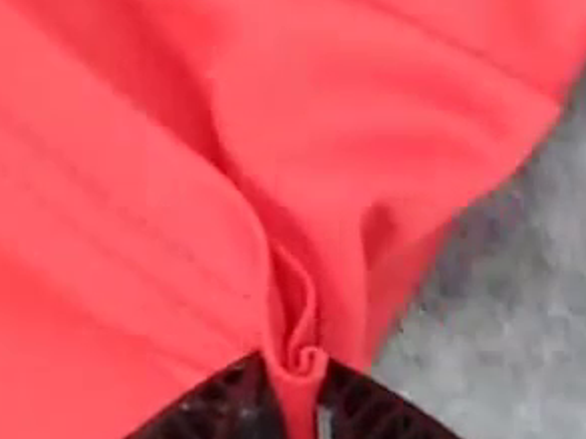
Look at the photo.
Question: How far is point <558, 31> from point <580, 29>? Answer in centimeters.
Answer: 0.4 cm

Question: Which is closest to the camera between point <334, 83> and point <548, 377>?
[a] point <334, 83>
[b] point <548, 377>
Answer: [a] point <334, 83>

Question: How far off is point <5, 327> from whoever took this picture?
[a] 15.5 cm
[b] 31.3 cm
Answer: [a] 15.5 cm

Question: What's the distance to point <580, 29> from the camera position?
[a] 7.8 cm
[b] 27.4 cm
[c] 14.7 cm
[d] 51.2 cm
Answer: [c] 14.7 cm

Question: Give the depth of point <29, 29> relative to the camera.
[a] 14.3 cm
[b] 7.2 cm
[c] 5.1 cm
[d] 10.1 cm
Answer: [a] 14.3 cm

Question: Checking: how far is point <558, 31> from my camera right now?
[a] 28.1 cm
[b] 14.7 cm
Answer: [b] 14.7 cm

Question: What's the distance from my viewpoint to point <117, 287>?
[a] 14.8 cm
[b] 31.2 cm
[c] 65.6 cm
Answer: [a] 14.8 cm

